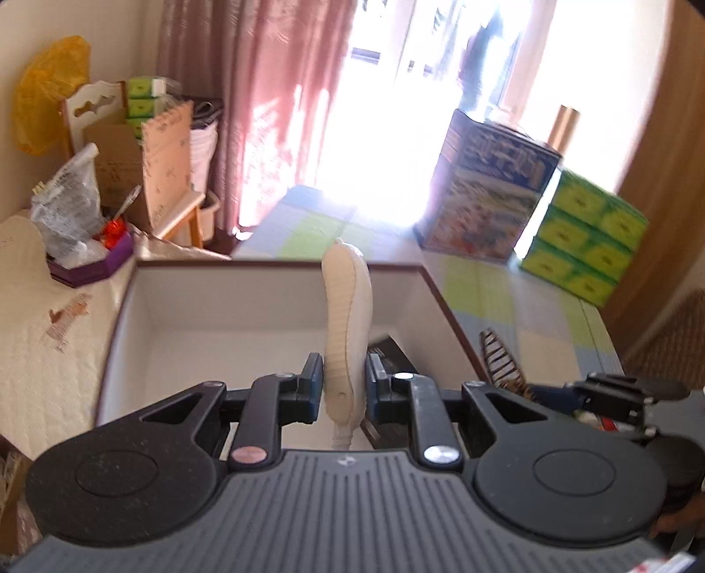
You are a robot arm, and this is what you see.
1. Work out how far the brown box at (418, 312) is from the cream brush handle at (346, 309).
I'd say 28.9 centimeters.
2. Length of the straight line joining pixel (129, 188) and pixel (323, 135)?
~88.4 centimeters
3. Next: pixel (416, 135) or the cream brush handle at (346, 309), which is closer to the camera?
Closer: the cream brush handle at (346, 309)
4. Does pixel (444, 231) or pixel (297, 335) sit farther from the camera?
The farther one is pixel (444, 231).
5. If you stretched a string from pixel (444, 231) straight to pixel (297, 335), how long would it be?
About 36.3 centimeters.
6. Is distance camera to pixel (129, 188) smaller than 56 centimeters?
no
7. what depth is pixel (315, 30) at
It's roughly 111.1 centimeters from the lens.
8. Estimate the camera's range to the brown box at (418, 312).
That's 40.8 centimeters.
